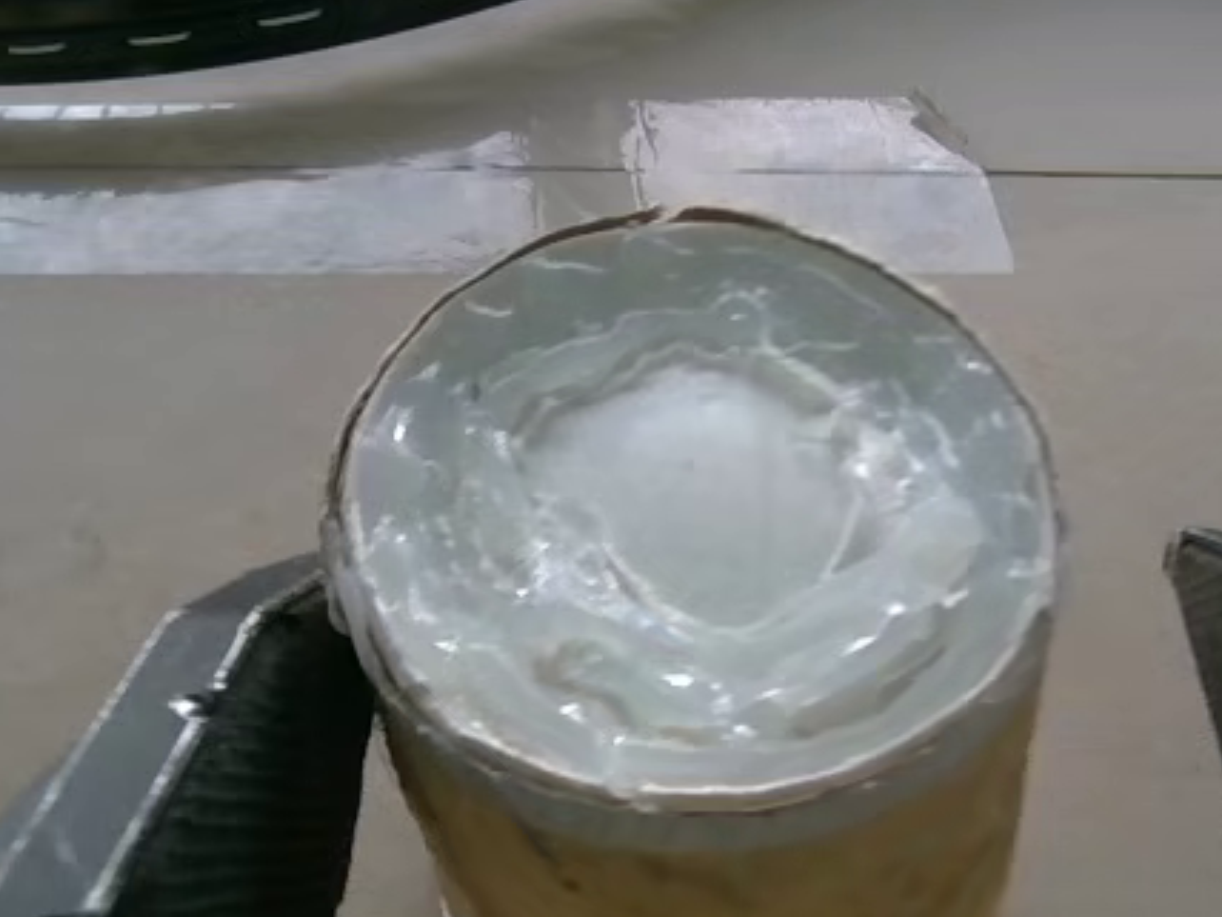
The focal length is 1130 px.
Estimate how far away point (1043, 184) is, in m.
0.198
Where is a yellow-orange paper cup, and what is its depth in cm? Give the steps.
Pixel: (689, 501)
Edges: (372, 674), (1040, 674)
Apparent size = 1040 − 372 = 668 px
True size ≈ 4.4 cm
Depth = focal length × true size ÷ apparent size = 1130 × 4.4 ÷ 668 = 7.4 cm
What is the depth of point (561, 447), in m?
0.083
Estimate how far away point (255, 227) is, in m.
0.194
